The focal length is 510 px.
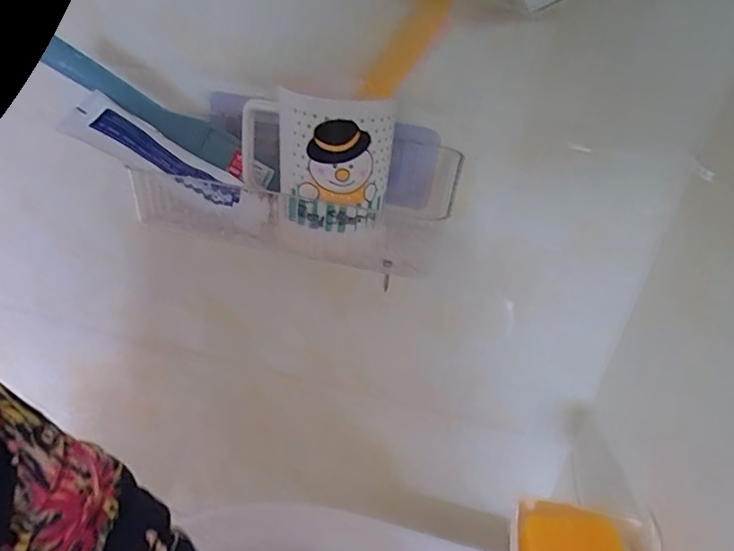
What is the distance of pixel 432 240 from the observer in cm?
44.4

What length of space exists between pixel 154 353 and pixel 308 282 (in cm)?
22.8

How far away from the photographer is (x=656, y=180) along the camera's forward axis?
387mm

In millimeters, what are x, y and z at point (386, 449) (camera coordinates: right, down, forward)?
(22, 195, 570)

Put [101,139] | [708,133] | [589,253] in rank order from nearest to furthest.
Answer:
[708,133], [101,139], [589,253]

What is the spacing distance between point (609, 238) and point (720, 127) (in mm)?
114

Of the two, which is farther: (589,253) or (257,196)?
(589,253)

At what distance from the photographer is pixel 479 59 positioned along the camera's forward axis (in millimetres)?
358

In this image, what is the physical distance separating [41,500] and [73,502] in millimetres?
17

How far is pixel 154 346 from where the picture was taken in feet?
1.92

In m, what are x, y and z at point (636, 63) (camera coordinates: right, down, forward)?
(0.142, -0.112, 0.267)

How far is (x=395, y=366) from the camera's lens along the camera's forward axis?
20.55 inches

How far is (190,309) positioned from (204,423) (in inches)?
5.79

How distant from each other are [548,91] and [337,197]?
0.16 m

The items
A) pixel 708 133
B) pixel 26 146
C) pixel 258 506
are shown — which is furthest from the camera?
pixel 258 506

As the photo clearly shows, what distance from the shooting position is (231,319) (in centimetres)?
55.0

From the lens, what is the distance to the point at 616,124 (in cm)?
35.3

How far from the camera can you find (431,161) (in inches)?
16.26

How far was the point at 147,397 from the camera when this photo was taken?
0.60 meters

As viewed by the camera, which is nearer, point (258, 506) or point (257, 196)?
point (257, 196)

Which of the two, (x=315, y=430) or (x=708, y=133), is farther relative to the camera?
(x=315, y=430)

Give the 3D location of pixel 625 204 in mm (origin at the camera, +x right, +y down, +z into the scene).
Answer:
(208, -57, 407)

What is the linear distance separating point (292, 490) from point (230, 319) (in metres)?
0.23
